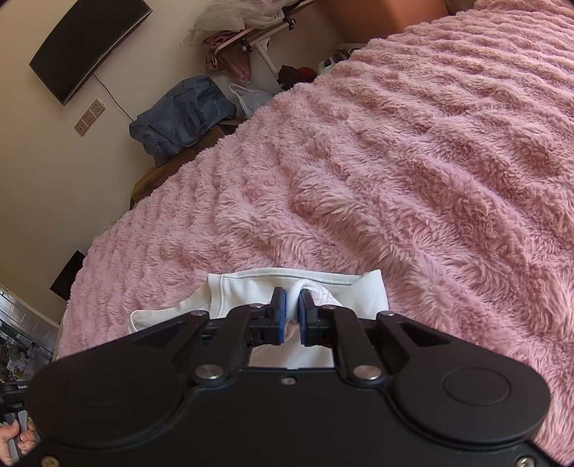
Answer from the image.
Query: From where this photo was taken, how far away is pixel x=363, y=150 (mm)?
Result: I'd estimate 328mm.
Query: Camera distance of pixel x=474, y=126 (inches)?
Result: Approximately 9.4in.
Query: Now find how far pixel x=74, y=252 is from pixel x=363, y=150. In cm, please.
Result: Close to 223.2cm.
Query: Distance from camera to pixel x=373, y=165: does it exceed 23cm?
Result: Yep.
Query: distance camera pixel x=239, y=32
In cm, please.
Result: It's roughly 88.3cm from the lens.
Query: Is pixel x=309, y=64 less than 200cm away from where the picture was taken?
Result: Yep.
